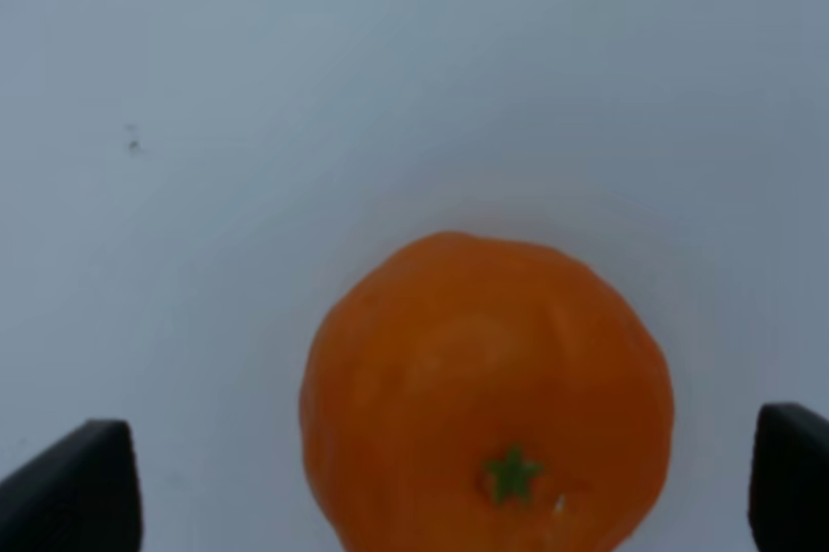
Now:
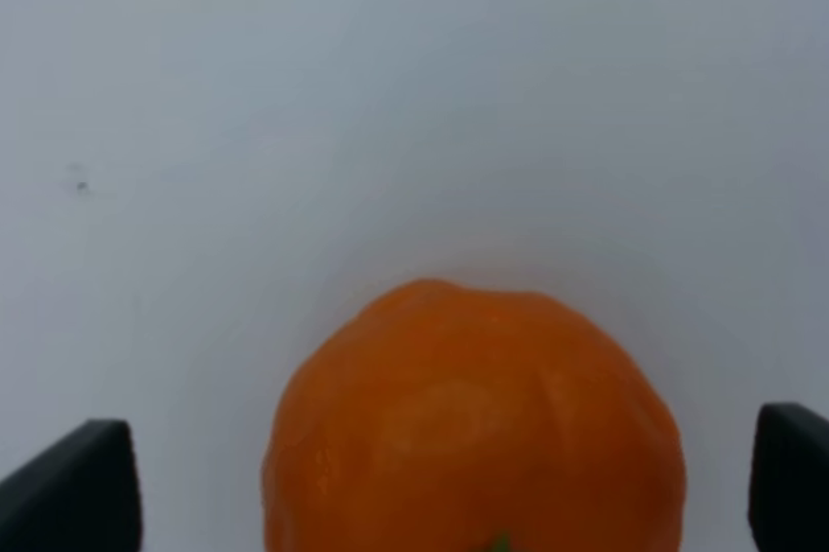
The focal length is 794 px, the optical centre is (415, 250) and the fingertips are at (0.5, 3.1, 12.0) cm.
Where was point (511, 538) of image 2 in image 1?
[522, 448]
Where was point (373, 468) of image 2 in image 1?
[405, 385]
